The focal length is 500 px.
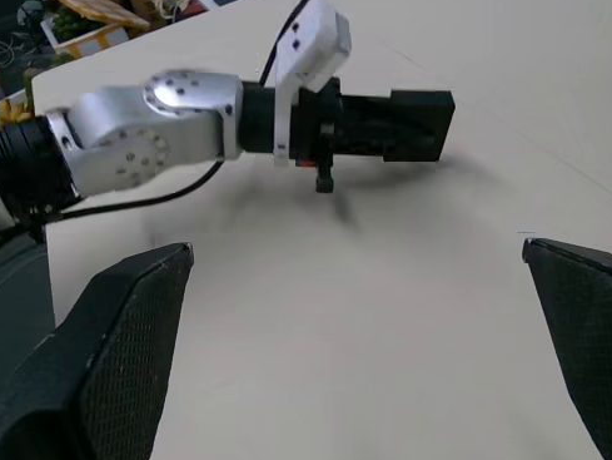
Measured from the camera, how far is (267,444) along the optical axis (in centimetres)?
25.7

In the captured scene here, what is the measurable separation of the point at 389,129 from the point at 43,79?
51.0 cm

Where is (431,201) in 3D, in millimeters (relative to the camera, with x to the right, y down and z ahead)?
(89, -21, 352)

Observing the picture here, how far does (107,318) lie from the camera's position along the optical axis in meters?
0.068

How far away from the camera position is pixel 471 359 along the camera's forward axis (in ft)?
0.880

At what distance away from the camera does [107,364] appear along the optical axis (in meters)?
0.063

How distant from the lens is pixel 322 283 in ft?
1.050

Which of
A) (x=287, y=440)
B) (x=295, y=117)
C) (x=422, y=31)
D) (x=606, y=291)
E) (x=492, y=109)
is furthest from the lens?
(x=422, y=31)

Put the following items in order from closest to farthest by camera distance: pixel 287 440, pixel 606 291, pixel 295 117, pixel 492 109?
pixel 606 291, pixel 287 440, pixel 295 117, pixel 492 109

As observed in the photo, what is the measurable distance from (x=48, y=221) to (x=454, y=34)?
431mm

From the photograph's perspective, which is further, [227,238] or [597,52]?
[597,52]

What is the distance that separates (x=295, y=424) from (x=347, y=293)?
0.280 feet

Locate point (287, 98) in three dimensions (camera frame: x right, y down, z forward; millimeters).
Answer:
(-12, -84, 313)

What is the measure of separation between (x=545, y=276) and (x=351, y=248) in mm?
240

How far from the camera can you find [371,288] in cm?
31.2

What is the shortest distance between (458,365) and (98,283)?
0.231m

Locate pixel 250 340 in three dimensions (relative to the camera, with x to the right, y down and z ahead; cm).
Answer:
(-3.3, 6.6, 30.1)

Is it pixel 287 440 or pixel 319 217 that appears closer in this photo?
pixel 287 440

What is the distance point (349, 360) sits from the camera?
11.07 inches

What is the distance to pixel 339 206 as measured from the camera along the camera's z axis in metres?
0.362

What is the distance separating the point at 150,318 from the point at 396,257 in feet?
0.855

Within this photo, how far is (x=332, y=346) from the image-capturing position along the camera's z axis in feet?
0.947

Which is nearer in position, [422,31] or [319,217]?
[319,217]
